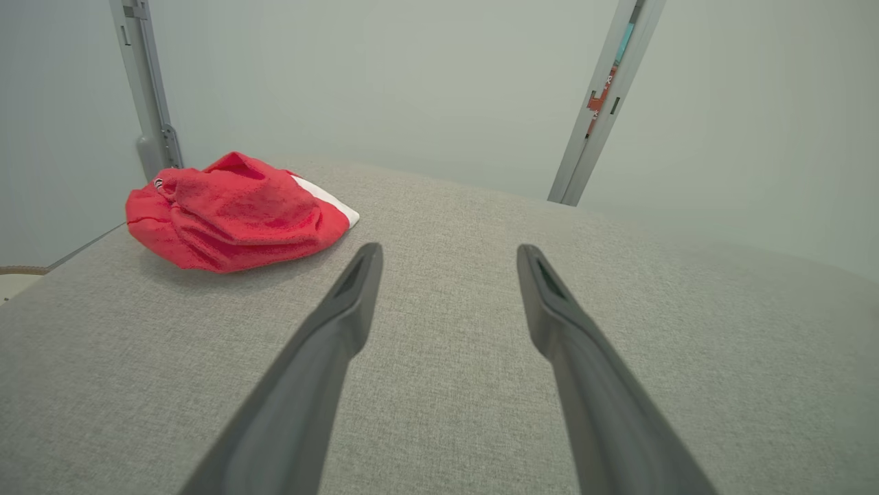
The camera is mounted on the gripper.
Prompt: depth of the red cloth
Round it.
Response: 0.22 meters

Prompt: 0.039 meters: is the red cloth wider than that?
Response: yep

